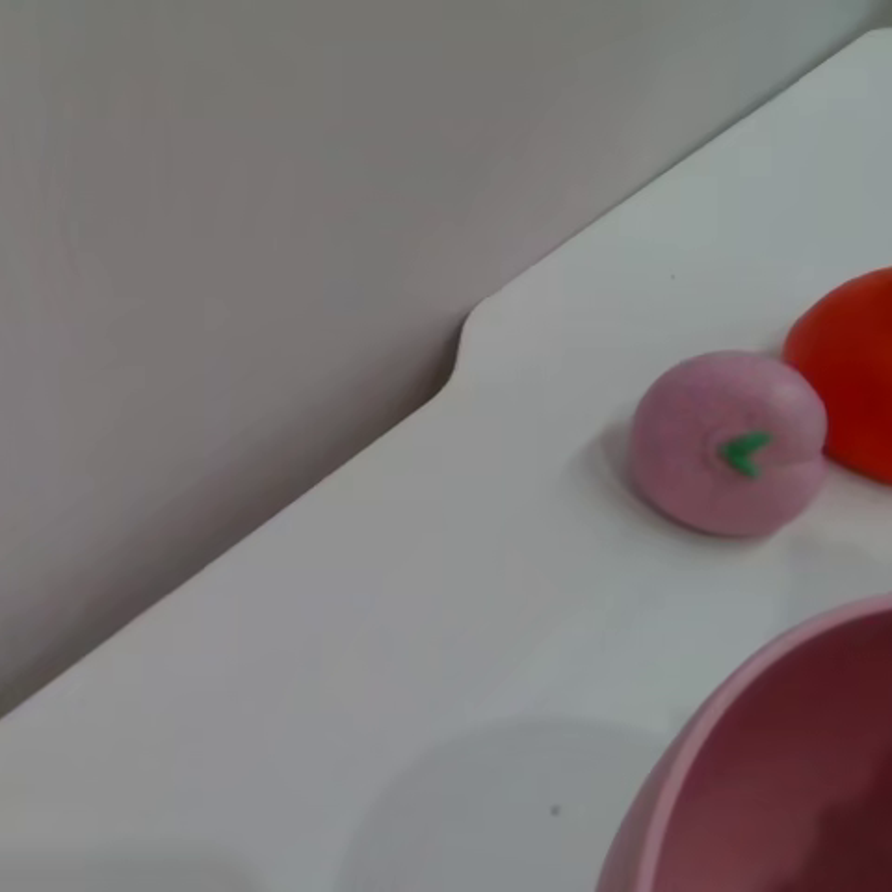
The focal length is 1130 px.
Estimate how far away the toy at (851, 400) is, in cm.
42.5
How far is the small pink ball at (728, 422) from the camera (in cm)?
39.1
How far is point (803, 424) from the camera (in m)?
0.379
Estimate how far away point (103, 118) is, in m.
0.271
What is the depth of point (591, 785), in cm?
33.2
